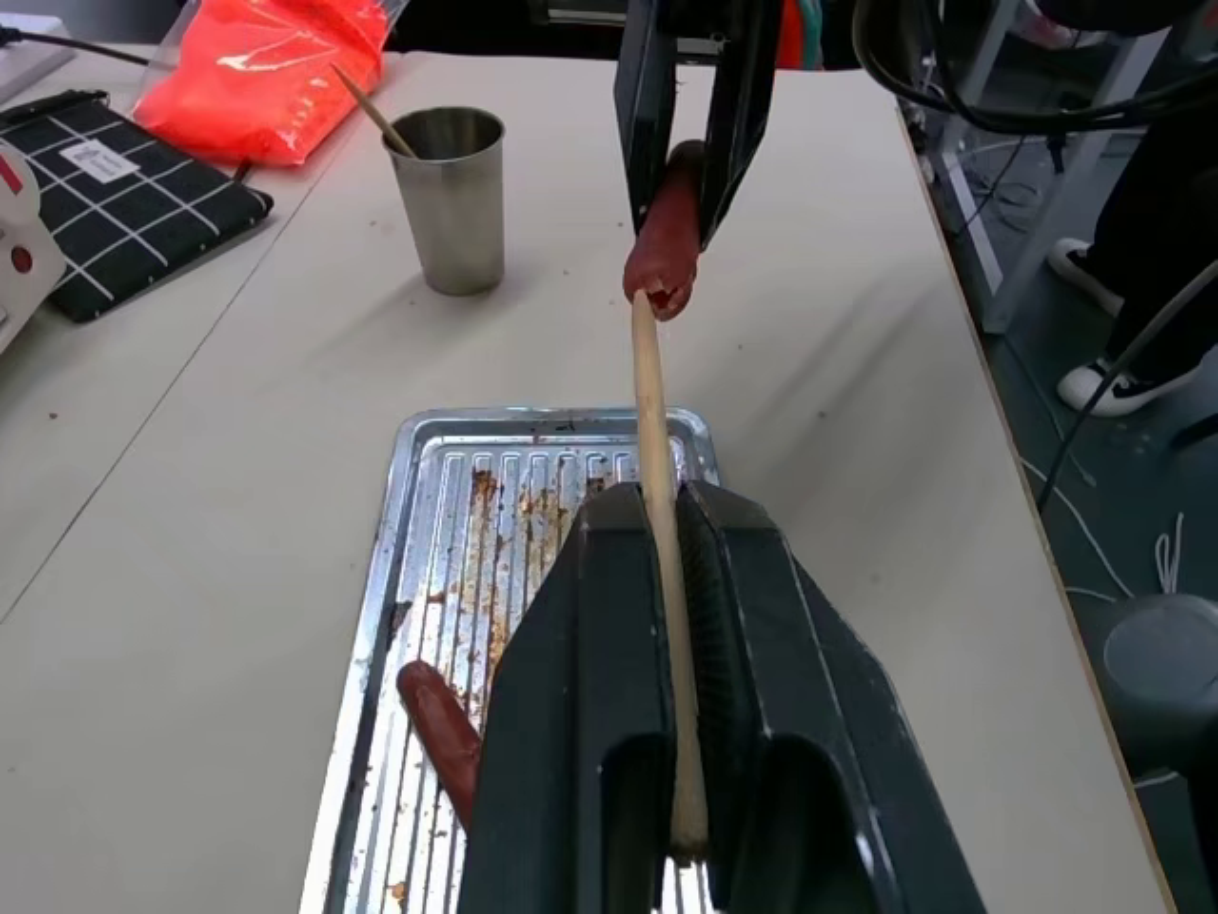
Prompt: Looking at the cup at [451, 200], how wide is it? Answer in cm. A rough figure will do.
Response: approx. 5 cm

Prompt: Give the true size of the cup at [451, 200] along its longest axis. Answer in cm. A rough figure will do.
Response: approx. 10 cm

